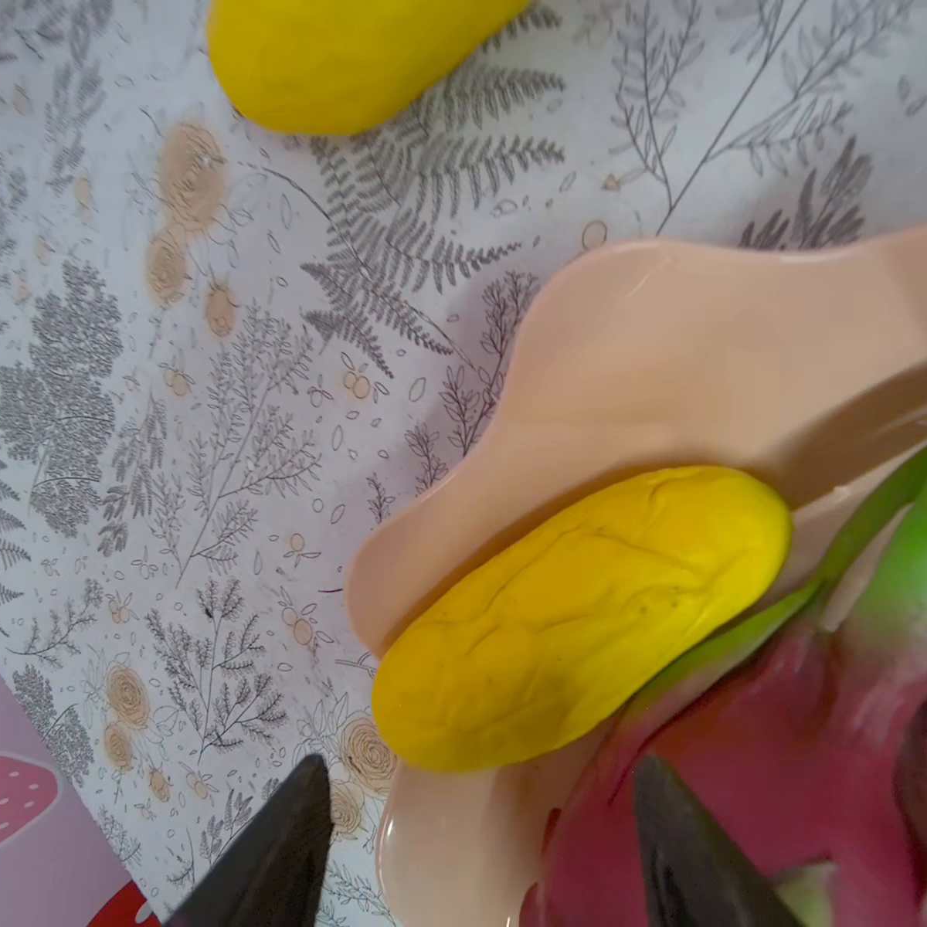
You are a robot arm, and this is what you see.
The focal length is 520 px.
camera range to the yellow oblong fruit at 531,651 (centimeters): 13.1
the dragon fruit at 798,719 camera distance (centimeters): 11.4
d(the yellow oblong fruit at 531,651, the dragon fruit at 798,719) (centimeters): 6.1
